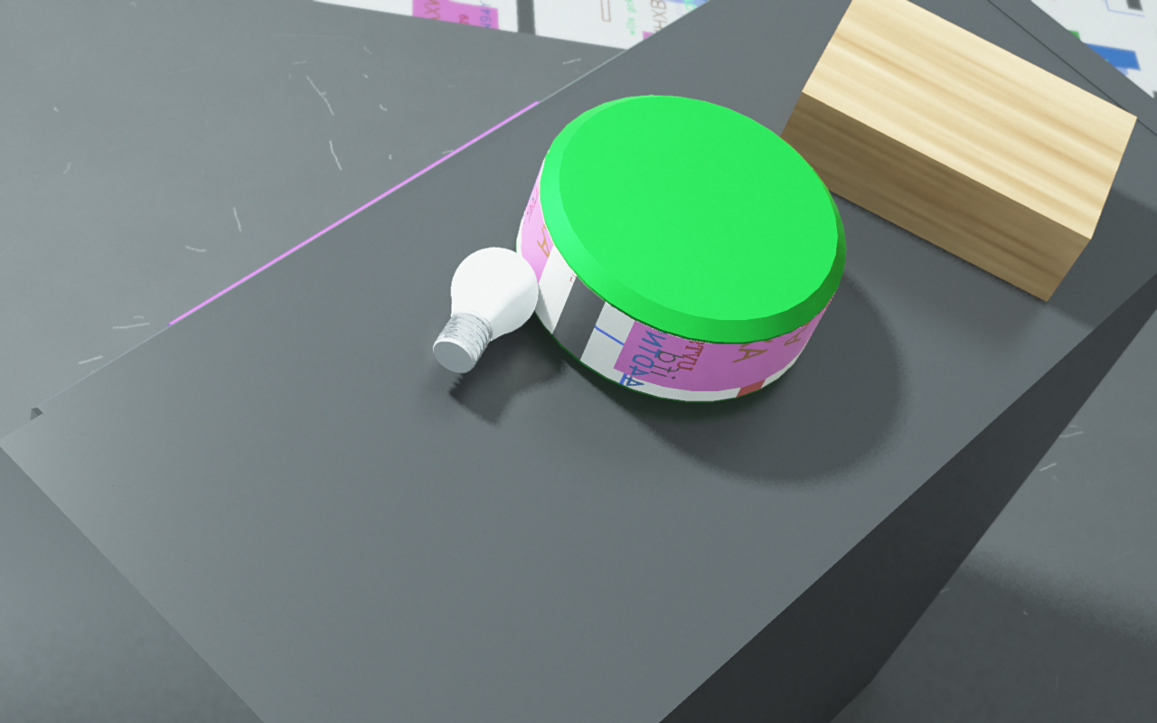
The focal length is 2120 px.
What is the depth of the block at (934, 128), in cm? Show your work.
Physical size ~ 9.1 cm
Edges: (816, 68), (1099, 213)
Size in pixels = sqrt((1099 - 816)**2 + (213 - 68)**2) = 318 px
Distance from the camera = focal length * physical size / size in pixels = 2120 * 9.1 / 318 = 60.7 cm
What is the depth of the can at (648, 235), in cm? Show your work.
Physical size ~ 8.2 cm
Edges: (534, 185), (823, 313)
Size in pixels = sqrt((823 - 534)**2 + (313 - 185)**2) = 316 px
Distance from the camera = focal length * physical size / size in pixels = 2120 * 8.2 / 316 = 55.0 cm
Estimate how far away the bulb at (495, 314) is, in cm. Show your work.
Physical size ~ 1.9 cm
Edges: (452, 302), (523, 323)
Size in pixels = sqrt((523 - 452)**2 + (323 - 302)**2) = 74 px
Distance from the camera = focal length * physical size / size in pixels = 2120 * 1.9 / 74 = 54.4 cm
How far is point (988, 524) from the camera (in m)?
0.818
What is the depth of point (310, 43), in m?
1.074
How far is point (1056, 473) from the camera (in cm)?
103.1
